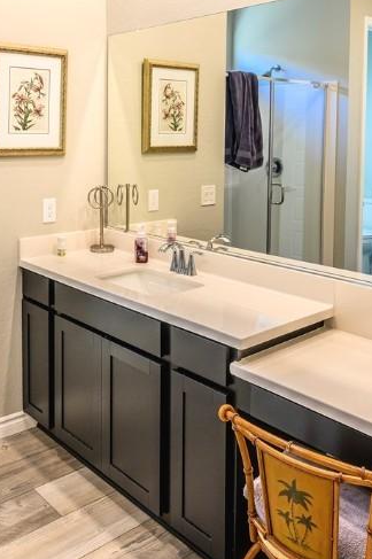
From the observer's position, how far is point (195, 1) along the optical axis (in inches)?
105

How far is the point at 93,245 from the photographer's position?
10.6 feet

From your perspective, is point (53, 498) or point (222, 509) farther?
point (53, 498)

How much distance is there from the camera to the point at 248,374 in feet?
5.91

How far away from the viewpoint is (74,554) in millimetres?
2210

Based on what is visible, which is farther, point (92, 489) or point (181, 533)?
point (92, 489)

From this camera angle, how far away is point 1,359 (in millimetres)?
3039

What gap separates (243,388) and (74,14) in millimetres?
2090

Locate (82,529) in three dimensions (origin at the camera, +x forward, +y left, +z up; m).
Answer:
(2.35, 0.39, -0.94)

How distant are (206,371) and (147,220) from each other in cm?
126

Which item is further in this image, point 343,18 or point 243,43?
point 243,43

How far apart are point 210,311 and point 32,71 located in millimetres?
1523

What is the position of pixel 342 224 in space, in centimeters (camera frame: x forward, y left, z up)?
(216, -54, 19)

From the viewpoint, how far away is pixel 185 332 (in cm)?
207

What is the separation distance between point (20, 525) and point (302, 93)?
1911 mm

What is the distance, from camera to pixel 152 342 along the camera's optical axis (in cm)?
221

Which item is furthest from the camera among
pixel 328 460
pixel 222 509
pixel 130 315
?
pixel 130 315

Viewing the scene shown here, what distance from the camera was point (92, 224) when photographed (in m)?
3.27

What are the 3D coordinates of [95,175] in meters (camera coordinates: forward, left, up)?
(3.25, 0.45, 0.52)

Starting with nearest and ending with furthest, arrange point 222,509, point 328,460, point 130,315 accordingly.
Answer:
1. point 328,460
2. point 222,509
3. point 130,315

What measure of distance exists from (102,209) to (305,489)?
214 centimetres

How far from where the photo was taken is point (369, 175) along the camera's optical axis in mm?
2057

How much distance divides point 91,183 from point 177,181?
1.81 feet
